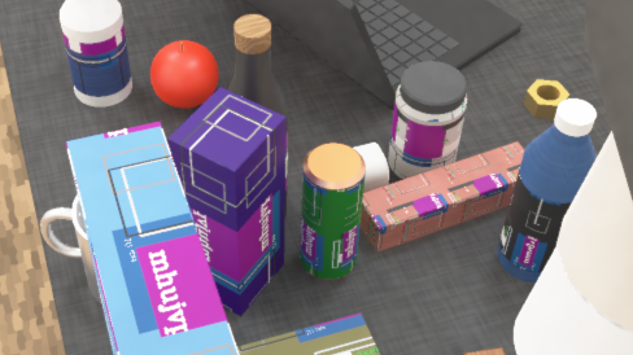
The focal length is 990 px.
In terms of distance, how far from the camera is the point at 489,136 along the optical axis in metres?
1.054

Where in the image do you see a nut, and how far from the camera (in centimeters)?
(545, 92), 108.9 centimeters

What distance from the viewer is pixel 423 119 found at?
3.062ft

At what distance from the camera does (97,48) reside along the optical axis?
1.008m

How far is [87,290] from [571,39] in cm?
62.5

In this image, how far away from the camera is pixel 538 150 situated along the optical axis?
2.742 ft

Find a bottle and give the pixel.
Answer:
(546,189)

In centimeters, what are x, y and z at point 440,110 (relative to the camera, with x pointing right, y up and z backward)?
(11.4, 6.2, -92.6)

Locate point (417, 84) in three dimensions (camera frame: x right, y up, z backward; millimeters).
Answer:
(93, 87, -937)

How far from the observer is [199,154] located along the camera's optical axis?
2.487 ft

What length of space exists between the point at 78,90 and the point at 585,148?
1.757ft

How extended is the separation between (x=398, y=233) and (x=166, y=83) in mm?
290

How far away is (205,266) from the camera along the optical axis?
1.799ft

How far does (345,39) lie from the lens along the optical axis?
0.991m

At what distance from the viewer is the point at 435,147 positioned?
3.142 feet
